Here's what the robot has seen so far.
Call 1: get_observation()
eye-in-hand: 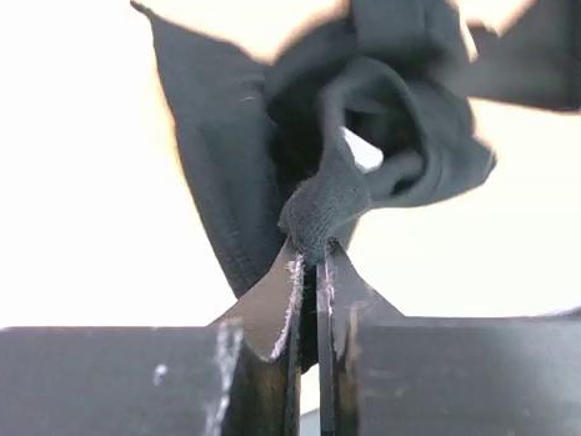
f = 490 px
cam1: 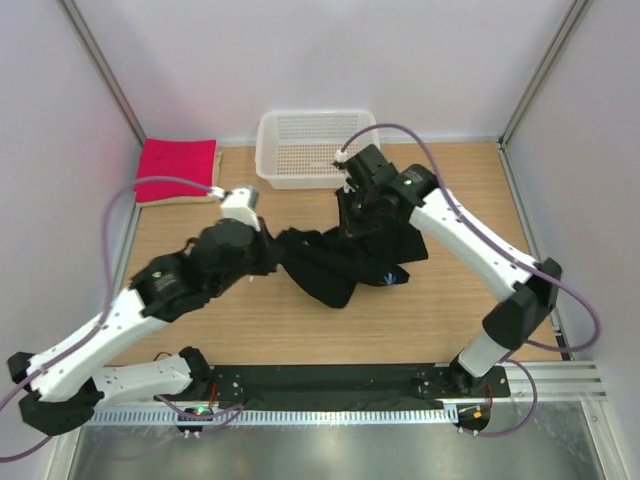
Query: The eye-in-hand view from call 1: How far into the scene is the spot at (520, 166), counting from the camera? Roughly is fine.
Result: 550 millimetres.
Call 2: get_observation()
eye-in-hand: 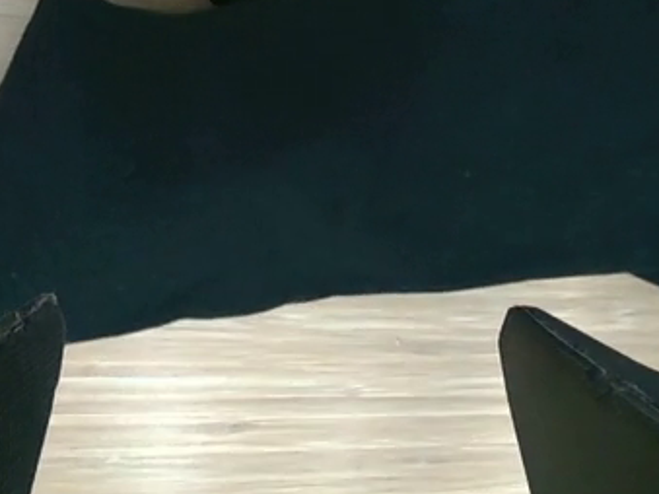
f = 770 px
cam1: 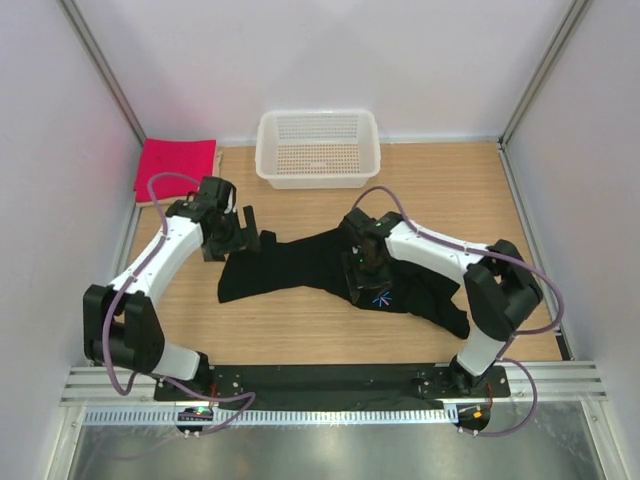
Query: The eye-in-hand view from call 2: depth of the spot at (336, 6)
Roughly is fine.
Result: 206 millimetres.
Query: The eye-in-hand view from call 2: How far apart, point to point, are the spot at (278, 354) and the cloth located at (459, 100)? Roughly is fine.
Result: 115 millimetres.
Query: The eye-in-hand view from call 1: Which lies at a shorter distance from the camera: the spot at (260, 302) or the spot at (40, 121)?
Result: The spot at (260, 302).
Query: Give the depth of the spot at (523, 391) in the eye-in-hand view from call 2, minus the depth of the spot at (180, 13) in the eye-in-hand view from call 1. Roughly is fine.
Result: -298 millimetres.
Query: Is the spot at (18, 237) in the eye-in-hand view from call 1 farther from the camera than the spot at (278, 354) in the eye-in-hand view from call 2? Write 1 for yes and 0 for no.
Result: 1
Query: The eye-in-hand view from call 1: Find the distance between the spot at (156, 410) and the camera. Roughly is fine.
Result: 32 millimetres.
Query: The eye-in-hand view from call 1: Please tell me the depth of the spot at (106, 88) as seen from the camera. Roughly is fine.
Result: 410 millimetres.
